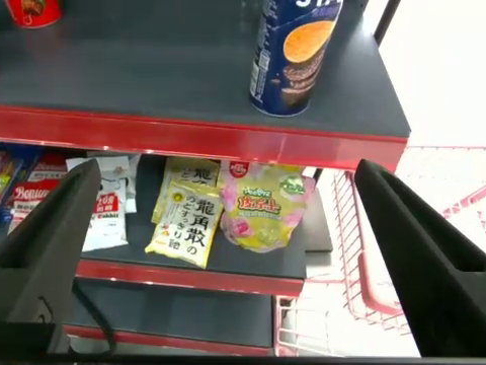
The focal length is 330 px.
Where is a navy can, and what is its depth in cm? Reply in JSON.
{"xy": [299, 20], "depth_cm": 26.2}
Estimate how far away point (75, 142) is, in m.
0.36
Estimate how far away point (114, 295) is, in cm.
104.3
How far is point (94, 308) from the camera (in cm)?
100.9
